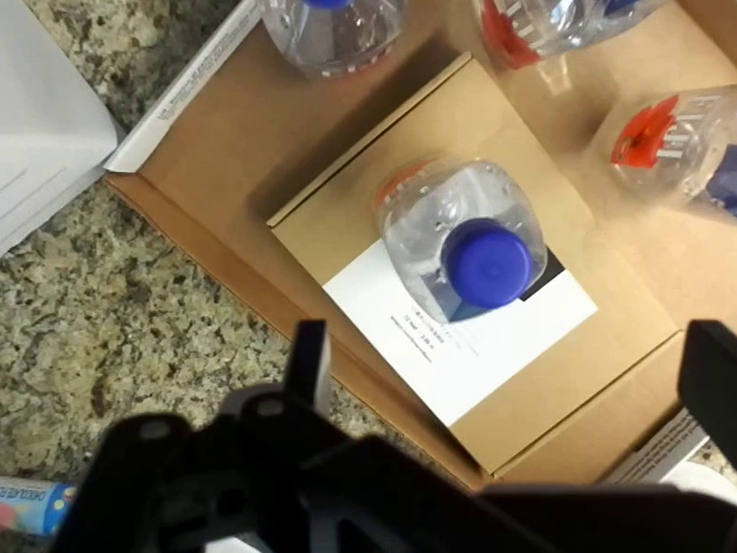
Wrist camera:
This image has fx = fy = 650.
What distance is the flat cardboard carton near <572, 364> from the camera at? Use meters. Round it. 0.43 meters
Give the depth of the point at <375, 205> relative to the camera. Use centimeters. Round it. 41 centimeters
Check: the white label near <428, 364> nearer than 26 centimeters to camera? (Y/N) N
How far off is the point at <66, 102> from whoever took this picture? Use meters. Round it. 0.36 meters
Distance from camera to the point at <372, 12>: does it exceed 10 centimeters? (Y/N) Y
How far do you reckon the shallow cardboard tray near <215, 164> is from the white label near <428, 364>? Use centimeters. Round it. 19 centimeters
